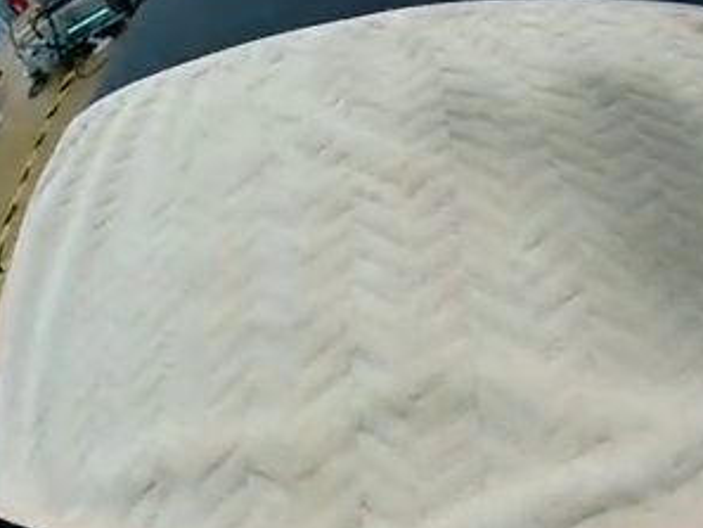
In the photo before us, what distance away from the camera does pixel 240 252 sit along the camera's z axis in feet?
0.832

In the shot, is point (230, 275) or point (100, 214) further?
point (100, 214)

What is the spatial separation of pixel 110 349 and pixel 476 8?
0.980 ft

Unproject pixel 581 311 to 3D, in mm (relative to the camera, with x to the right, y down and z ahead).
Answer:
(95, 17, 194)

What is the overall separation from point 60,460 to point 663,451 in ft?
0.988

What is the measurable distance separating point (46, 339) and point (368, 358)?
21.2 cm

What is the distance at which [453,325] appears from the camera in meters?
0.206

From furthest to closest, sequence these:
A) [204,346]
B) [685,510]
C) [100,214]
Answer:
[100,214] > [204,346] > [685,510]

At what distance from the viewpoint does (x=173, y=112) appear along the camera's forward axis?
12.86 inches

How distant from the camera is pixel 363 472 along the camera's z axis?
0.186m

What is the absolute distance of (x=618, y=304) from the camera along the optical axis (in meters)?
0.191

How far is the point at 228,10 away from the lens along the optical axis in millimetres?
382

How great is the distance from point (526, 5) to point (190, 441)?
32.1cm

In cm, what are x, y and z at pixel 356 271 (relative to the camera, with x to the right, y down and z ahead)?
(0.2, 0.3, 23.0)

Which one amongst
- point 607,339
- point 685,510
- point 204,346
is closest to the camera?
point 685,510

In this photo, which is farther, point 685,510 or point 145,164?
point 145,164

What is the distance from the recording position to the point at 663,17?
0.866 ft

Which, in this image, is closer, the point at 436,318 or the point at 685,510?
the point at 685,510

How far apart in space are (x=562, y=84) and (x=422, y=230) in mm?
121

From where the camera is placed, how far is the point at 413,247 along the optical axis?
22.8 centimetres

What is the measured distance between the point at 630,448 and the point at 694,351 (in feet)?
0.175

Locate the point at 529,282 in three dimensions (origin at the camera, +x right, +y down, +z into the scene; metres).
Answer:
(0.075, 0.006, 0.206)

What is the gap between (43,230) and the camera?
321 millimetres
